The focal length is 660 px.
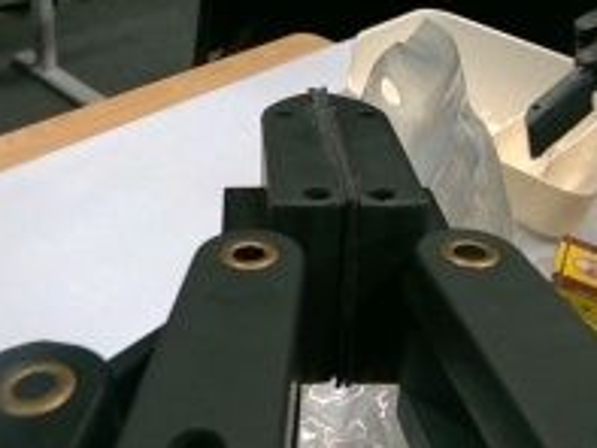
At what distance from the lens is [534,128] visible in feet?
0.943

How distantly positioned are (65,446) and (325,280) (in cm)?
4.5

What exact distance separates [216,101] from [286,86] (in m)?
0.083

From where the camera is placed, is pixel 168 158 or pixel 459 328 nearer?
pixel 459 328

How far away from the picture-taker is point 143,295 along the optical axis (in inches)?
16.03

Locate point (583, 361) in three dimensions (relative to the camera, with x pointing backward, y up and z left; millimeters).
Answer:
(-62, -13, -26)

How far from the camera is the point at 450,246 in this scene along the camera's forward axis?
0.081m

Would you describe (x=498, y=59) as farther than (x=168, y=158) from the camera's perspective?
Yes

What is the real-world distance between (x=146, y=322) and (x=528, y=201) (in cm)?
29.4

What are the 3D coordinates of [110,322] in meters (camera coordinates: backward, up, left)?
(-0.385, -0.057, 0.110)

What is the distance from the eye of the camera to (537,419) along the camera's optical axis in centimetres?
5.6

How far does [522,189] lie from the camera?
496mm

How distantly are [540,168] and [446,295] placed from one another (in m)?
0.544

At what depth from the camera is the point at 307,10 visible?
1.530 meters

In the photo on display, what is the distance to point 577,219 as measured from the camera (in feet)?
1.629

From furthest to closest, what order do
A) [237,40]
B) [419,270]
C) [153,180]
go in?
[237,40] → [153,180] → [419,270]

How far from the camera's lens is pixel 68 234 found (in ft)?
1.447

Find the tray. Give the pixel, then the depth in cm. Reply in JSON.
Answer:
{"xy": [501, 77], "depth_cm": 60.1}
